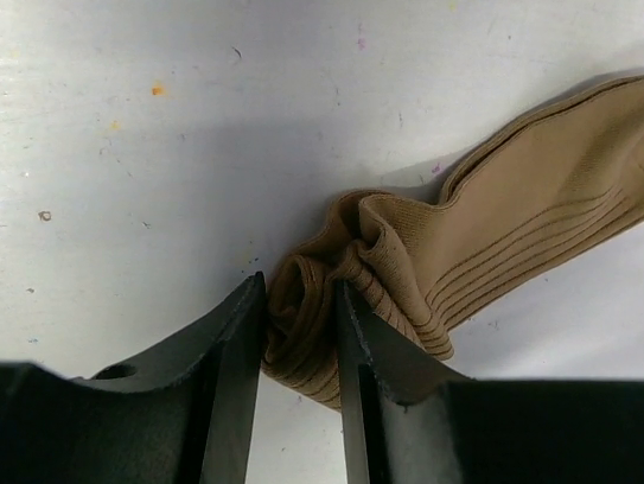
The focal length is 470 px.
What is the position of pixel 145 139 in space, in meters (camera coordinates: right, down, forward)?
(-0.046, -0.027, 0.120)

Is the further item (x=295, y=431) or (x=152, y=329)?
(x=295, y=431)

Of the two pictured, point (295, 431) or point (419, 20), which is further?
point (295, 431)

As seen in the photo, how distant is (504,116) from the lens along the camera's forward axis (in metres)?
0.167

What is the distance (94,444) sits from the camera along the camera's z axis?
0.045m

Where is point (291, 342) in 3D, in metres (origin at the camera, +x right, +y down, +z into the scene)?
(-0.010, 0.032, 0.151)

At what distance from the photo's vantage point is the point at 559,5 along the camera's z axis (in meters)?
0.153

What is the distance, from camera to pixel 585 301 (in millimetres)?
255

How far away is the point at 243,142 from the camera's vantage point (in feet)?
0.431

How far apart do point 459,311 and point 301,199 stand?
0.314 feet

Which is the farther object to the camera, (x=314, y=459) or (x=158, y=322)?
(x=314, y=459)

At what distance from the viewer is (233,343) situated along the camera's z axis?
93mm

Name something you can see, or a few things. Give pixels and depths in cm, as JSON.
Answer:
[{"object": "table", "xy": [155, 88], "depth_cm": 11.5}, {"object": "tan sock", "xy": [522, 212], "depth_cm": 18.9}]

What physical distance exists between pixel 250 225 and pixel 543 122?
0.113 m

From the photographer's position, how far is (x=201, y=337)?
0.309 ft

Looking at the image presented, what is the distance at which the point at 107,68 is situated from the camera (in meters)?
0.108

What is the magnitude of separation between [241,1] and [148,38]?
2.4 cm

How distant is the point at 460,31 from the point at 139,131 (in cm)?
10.1
